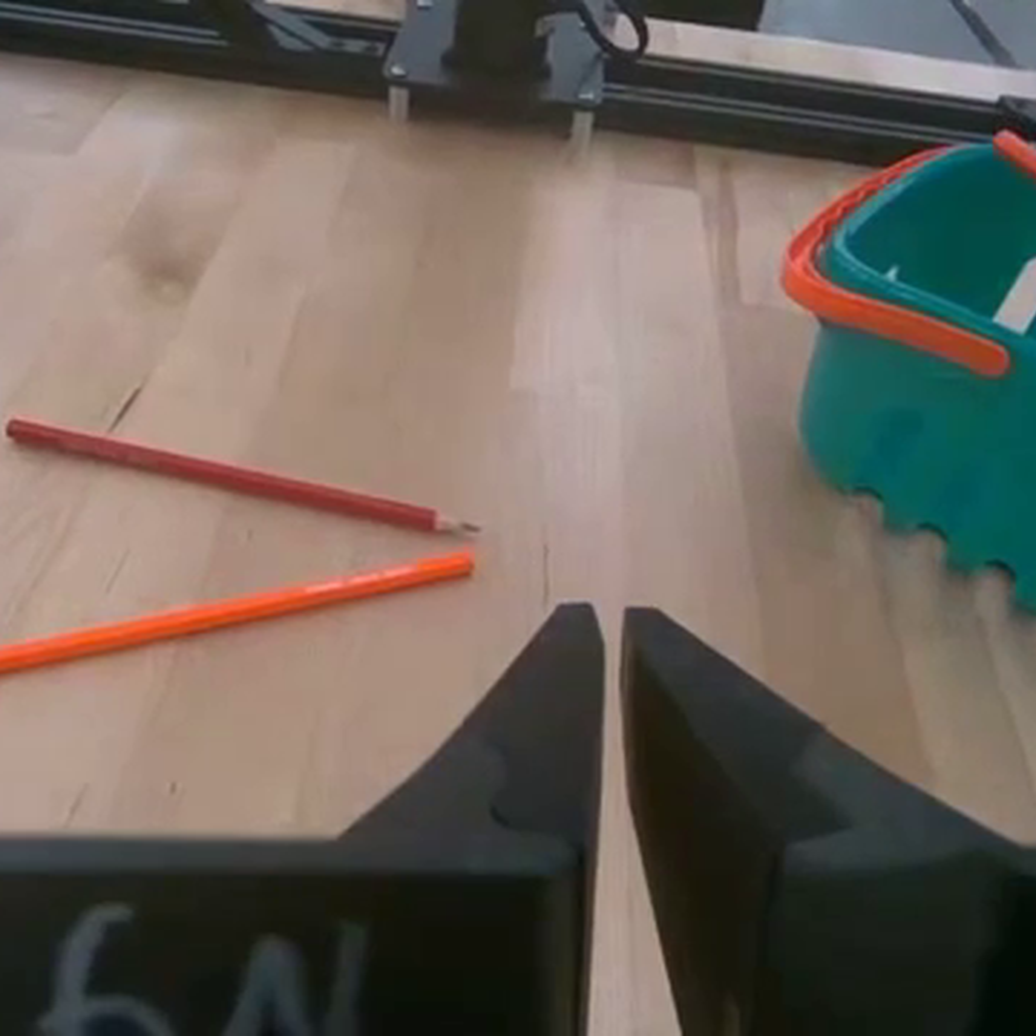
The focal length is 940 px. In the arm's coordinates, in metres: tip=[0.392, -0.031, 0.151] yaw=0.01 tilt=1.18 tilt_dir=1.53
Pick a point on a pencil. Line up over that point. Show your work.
Pencil: at (122, 634)
Spot straight below the gripper: below the picture
Offset right in the picture ~ -0.113 m
Offset up in the picture ~ 0.116 m
Picture right, in the arm's axes = (cos(yaw), sin(yaw)) = (cos(0.01), sin(0.01)) = (1.000, 0.010)
Picture up, in the arm's axes = (-sin(yaw), cos(yaw)) = (-0.010, 1.000)
Move = offset right * picture right + offset up * picture up = -0.113 * (1.000, 0.010) + 0.116 * (-0.010, 1.000) = (-0.114, 0.115) m
Goal = tip + move = (0.392, -0.031) + (-0.114, 0.115) = (0.278, 0.084) m
Length of the move = sqrt((-0.114)**2 + 0.115**2) = 0.162 m
Already lined up (within 0.02 m)? 0.162 >= 0.02, so no
